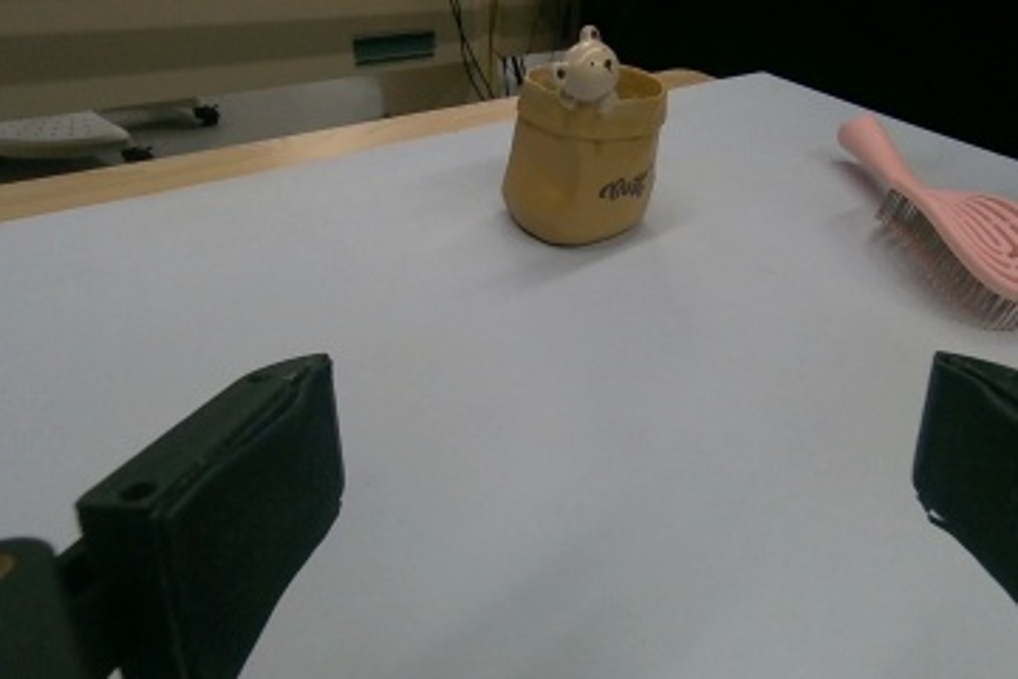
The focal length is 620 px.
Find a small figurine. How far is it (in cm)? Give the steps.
Position in the image: (586, 72)
Edges: (552, 69), (617, 69)
Size in pixels = 617 - 552 = 65 px
Actual size: about 2.9 cm
Distance from the camera = focal length * actual size / size in pixels = 620 * 2.9 / 65 = 27.7 cm
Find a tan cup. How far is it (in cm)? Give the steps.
Position in the image: (581, 157)
Edges: (513, 142), (655, 166)
Size in pixels = sqrt((655 - 513)^2 + (166 - 142)^2) = 144 px
Actual size: about 7.7 cm
Distance from the camera = focal length * actual size / size in pixels = 620 * 7.7 / 144 = 33.2 cm
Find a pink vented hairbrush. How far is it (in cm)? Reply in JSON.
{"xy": [996, 261], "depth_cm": 30.9}
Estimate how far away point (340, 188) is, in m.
0.364
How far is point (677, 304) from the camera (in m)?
0.303
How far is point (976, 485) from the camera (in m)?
0.079
